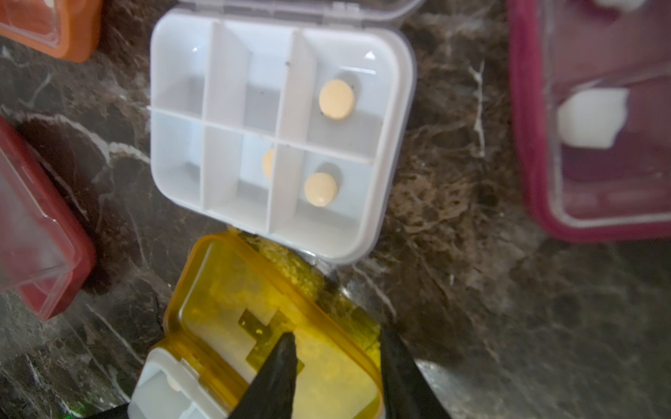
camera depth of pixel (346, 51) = 69mm
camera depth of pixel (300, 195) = 91mm
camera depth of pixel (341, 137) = 82mm
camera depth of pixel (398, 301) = 93mm
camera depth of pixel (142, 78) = 112mm
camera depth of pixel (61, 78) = 130mm
